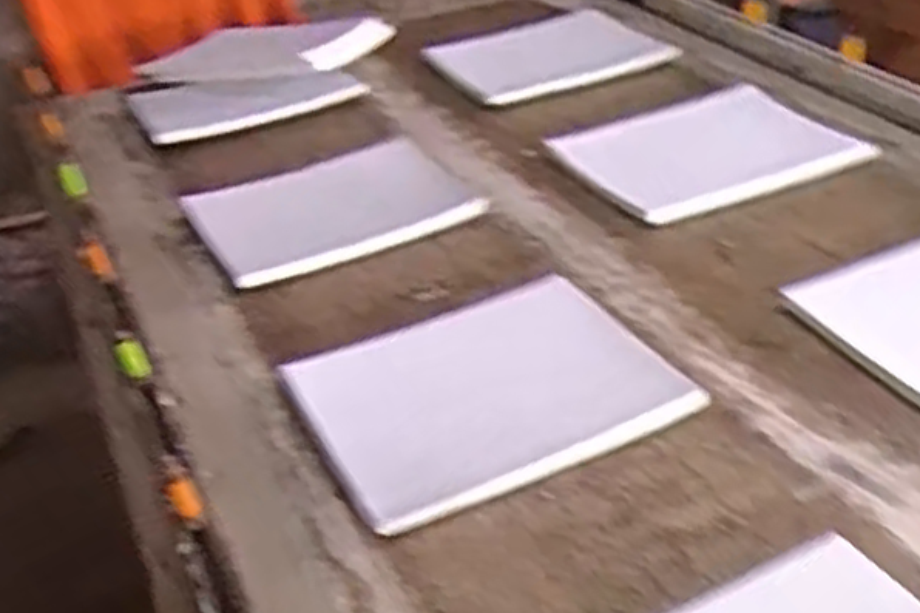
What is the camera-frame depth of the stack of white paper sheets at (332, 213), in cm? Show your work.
Edges: (205, 246), (457, 178)
Actual span across the view ≈ 27.6 cm
Span in the image = √((457 − 205)² + (246 − 178)²) = 261 px
Focal length ≈ 1020 px
Depth = focal length × actual span ÷ span in the image = 1020 × 27.6 ÷ 261 = 107.9 cm
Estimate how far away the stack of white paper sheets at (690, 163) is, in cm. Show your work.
Edges: (544, 142), (878, 153)
Actual span across the view ≈ 36.6 cm
Span in the image = √((878 − 544)² + (153 − 142)²) = 334 px
Depth = focal length × actual span ÷ span in the image = 1020 × 36.6 ÷ 334 = 111.8 cm
